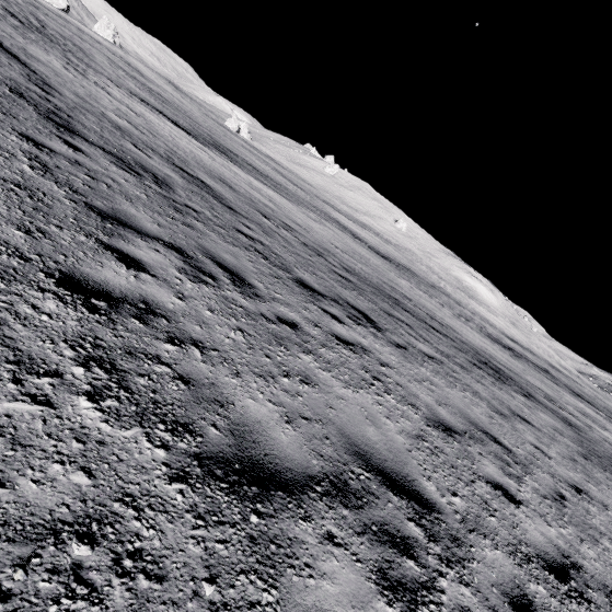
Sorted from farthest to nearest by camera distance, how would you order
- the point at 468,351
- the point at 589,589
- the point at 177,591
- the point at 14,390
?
the point at 468,351
the point at 589,589
the point at 14,390
the point at 177,591

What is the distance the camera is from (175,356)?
125 inches

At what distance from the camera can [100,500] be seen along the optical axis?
5.86 ft

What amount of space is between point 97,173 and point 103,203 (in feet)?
4.67

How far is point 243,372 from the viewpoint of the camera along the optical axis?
3.58 metres

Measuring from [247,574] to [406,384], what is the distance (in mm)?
4885

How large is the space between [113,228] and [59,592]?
13.8 feet

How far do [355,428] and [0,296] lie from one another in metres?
3.36

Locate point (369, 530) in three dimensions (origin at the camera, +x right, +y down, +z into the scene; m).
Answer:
(0.51, 1.78, 2.69)

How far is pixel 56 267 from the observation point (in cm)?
326

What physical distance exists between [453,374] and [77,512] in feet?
29.8

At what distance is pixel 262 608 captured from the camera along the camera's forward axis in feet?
5.81

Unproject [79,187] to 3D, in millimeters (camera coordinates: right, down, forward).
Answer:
(-3205, -1671, 5194)

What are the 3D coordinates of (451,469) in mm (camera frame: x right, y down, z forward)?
(1909, 2132, 4417)

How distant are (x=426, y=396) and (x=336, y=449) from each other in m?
3.54

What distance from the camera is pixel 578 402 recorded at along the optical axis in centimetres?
2574

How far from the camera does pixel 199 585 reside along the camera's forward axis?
170 centimetres

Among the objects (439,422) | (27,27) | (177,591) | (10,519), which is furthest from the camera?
(27,27)

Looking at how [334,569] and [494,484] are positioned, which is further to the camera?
[494,484]

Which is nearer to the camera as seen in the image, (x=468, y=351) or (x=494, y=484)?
(x=494, y=484)

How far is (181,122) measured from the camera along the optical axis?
2766 centimetres

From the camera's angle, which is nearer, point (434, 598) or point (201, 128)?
point (434, 598)

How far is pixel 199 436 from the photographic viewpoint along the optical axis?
252 centimetres
